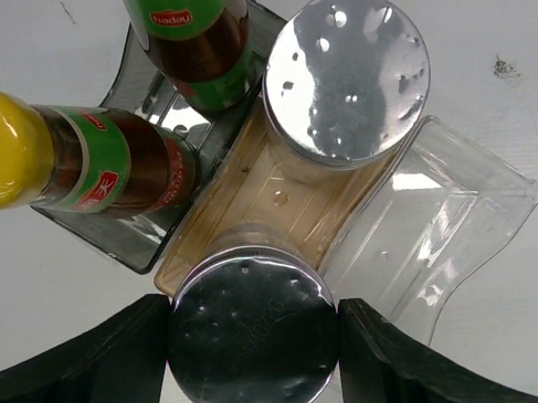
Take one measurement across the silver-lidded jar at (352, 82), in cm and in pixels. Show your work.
Physical size: about 5.5 cm
Edges: (271, 52), (423, 109)
Apparent size = sqrt((423 - 271)^2 + (109 - 52)^2) = 162 px
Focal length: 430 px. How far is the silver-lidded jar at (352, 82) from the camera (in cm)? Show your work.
Distance = focal length * physical size / apparent size = 430 * 5.5 / 162 = 14.6 cm
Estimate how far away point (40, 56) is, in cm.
29.0
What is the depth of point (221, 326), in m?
0.131
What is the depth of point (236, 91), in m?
0.245
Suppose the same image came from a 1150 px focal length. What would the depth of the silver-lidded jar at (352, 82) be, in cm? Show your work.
Distance = focal length * physical size / apparent size = 1150 * 5.5 / 162 = 39.0 cm
